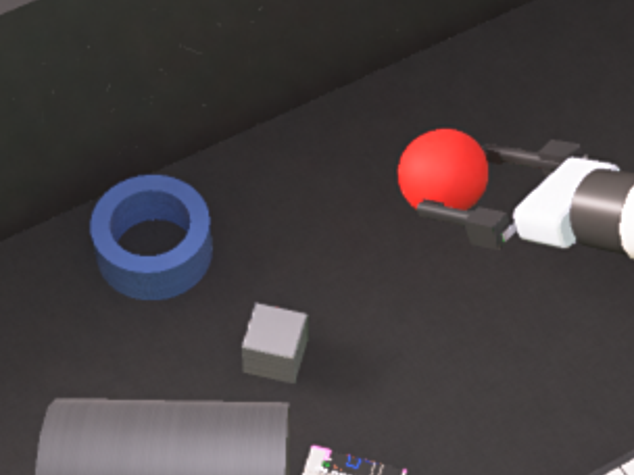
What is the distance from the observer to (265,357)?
1.388 m

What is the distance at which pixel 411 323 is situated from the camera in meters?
1.453

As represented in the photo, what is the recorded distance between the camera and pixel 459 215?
1.342 metres

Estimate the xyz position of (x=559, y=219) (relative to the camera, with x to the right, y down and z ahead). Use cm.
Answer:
(19.6, -1.4, 127.1)

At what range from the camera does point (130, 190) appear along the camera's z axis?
1.481 metres

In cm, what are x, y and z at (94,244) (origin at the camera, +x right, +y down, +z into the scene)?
(-20.7, 0.7, 144.7)

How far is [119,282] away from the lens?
145.6cm

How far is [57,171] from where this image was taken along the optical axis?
1.513 metres

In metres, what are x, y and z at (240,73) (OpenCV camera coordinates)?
(-0.076, -0.161, 1.552)

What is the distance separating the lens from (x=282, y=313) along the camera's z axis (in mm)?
1403

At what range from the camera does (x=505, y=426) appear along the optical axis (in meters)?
1.393

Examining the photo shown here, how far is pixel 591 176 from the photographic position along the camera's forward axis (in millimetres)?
1273
